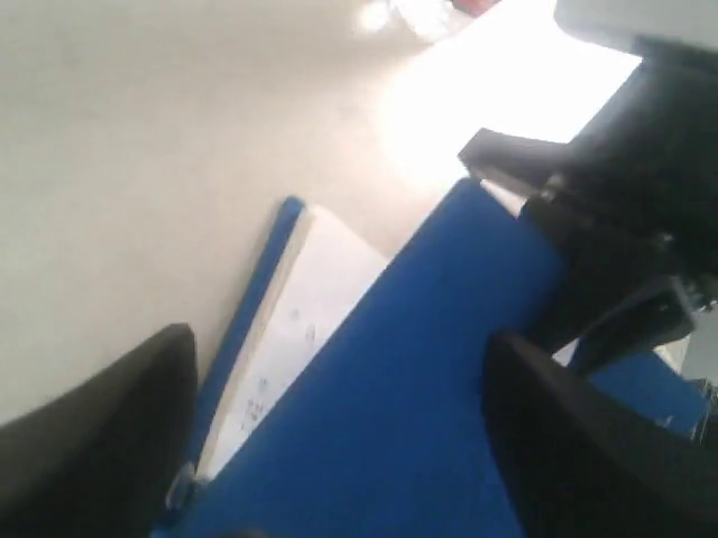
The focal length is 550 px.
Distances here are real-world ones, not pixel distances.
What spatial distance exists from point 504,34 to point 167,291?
38.9cm

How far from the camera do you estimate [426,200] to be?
349mm

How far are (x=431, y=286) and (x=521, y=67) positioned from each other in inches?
15.66

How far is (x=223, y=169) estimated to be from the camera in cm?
25.7

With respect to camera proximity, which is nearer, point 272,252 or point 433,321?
point 433,321

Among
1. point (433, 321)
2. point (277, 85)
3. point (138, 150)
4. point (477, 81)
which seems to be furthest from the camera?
point (477, 81)

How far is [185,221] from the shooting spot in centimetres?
23.6

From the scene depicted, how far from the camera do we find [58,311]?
0.194m

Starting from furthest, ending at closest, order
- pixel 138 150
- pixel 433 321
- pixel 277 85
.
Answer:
pixel 277 85, pixel 138 150, pixel 433 321

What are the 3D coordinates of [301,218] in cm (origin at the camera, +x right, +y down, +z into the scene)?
(-2.8, -1.3, 28.1)

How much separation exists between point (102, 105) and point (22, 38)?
37mm

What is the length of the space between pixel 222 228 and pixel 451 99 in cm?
22.3

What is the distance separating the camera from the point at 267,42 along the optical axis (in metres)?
0.303

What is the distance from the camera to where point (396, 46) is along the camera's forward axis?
37.8cm

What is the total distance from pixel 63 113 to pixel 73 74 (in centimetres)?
1.9

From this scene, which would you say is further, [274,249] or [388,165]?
[388,165]

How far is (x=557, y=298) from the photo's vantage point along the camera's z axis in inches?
6.28

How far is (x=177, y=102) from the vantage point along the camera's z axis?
0.832ft

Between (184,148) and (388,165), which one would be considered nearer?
(184,148)

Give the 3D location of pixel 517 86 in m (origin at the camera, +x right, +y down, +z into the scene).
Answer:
(0.136, -0.133, 0.470)

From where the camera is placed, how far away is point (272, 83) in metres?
0.294

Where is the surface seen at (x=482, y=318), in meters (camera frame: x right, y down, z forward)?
(0.035, 0.021, 0.151)

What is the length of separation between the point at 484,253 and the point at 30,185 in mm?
163
